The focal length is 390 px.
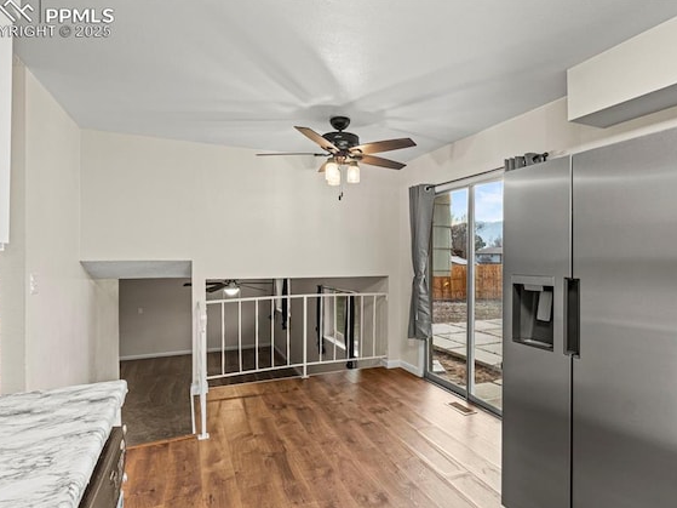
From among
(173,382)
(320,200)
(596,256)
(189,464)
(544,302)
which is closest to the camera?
(596,256)

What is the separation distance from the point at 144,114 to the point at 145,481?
277 cm

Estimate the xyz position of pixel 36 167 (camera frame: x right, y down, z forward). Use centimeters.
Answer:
(-198, -56, 262)

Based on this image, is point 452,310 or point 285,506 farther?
point 452,310

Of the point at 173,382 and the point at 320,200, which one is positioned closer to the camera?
the point at 320,200

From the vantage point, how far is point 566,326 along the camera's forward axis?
6.05 feet

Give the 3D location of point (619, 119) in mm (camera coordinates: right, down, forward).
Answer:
(1737, -830, 2351)

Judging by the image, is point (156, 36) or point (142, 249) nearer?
point (156, 36)

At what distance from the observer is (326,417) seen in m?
3.54

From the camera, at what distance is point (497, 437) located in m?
3.11

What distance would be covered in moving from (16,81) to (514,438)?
11.6 ft

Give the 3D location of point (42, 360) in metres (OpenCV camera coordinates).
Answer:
(-1.95, 0.71, 2.64)

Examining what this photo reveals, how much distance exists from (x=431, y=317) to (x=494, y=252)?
122 cm

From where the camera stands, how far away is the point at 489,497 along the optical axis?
2.34 metres

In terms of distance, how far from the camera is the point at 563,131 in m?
2.84

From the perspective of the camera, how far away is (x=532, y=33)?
2.01 meters

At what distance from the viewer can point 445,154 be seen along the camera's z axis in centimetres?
420

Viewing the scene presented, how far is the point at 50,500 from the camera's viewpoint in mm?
773

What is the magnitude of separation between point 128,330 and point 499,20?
27.5ft

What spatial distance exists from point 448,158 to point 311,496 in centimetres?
335

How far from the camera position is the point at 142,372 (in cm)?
693

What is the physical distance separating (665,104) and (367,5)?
1.75m

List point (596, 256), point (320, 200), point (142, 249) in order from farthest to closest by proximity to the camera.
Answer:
point (320, 200) > point (142, 249) > point (596, 256)
